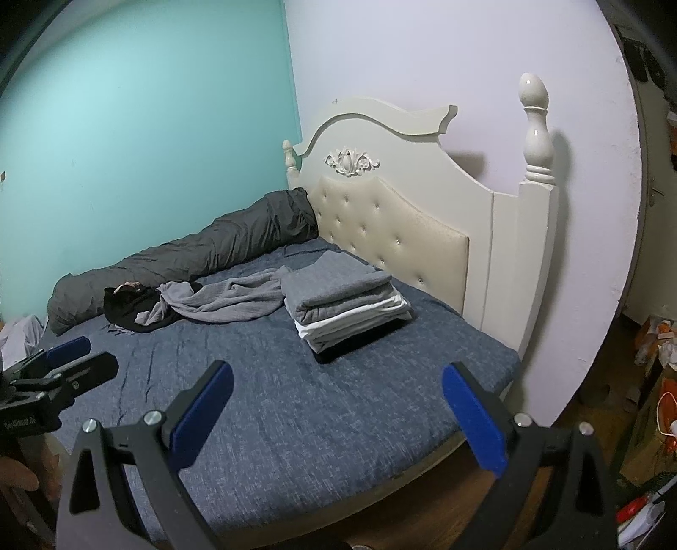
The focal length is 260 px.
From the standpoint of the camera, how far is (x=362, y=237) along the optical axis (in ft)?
3.10

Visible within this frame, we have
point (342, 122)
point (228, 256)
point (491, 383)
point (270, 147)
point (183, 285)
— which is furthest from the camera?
point (270, 147)

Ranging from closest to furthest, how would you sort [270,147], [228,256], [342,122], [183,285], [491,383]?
[491,383]
[342,122]
[183,285]
[228,256]
[270,147]

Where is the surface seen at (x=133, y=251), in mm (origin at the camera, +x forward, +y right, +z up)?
(1188, -1221, 226)

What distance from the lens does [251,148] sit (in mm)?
1322

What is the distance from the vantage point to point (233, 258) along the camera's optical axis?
121.4 centimetres

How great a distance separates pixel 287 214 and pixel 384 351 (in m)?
0.91

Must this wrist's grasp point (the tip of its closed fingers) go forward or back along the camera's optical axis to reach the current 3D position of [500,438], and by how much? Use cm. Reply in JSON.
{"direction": "back", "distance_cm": 6.7}

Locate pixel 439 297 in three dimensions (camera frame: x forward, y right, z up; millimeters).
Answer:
(679, 279, -23)

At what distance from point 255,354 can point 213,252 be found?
2.431ft

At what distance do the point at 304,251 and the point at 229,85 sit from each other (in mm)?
1147

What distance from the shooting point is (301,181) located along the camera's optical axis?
4.416 ft

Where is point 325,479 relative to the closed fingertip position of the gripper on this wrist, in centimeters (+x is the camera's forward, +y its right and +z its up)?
(20.5, -2.1, -26.9)

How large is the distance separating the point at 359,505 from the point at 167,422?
1.681 feet

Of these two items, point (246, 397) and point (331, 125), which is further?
point (331, 125)

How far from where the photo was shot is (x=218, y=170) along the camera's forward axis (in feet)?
4.22

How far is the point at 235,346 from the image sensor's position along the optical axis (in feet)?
2.31

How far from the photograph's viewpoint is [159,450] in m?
0.05

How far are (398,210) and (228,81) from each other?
1.35m

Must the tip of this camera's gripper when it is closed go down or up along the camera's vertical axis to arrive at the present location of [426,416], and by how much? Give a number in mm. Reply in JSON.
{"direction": "down", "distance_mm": 188}

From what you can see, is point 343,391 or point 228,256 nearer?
point 343,391

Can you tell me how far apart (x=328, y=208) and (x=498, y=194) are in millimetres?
807

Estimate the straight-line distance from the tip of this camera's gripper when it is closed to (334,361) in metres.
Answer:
0.47

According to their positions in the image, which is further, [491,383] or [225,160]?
[225,160]

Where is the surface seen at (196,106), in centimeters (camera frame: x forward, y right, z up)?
(105.8, -81.8, 106.0)

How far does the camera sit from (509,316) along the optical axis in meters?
0.48

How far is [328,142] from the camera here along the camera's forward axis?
3.043 ft
